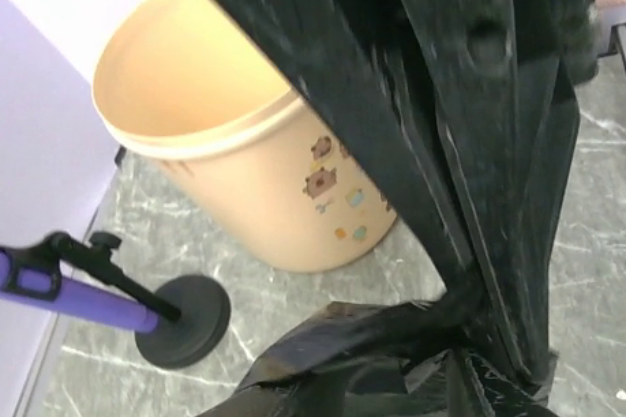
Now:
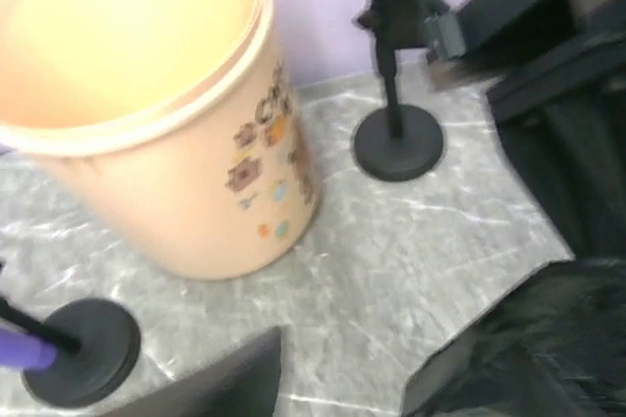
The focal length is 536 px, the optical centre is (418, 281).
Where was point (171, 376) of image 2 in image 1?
[248, 354]
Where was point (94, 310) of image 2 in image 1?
[196, 285]
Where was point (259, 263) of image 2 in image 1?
[338, 261]
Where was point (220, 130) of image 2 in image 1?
[296, 142]
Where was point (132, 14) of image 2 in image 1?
hidden
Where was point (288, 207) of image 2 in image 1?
[366, 214]
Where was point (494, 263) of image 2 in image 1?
[565, 291]
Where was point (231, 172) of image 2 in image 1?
[307, 180]
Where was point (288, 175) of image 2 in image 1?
[366, 184]
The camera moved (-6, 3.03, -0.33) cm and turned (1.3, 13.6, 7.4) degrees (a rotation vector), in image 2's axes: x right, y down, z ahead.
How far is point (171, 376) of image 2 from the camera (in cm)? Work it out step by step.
Match in image 1: (248, 354)
Lens distortion: small
With the camera's turn undone = (248, 354) rotated by (-1.3, -13.6, -7.4) degrees = (106, 408)
Parallax in x = 106 - 171 = -65 px
Pixels from centre = 106 - 418 = -312 px
Depth = (focal length * move right - pixels from centre * move ahead) / parallax = (536 * (-6) - (-312) * (-0.33)) / (-65) = (-3216 - 102.96) / (-65) = -3318.96 / (-65) = 51.1 cm
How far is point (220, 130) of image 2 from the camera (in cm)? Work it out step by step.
Match in image 1: (296, 142)
Lens distortion: small
With the camera's turn undone = (296, 142) rotated by (-1.3, -13.6, -7.4) degrees = (135, 170)
Parallax in x = 135 - 220 = -85 px
Pixels from centre = 135 - 418 = -283 px
Depth = (focal length * move right - pixels from centre * move ahead) / parallax = (536 * (-6) - (-283) * (-0.33)) / (-85) = (-3216 - 93.39) / (-85) = -3309.39 / (-85) = 38.9 cm
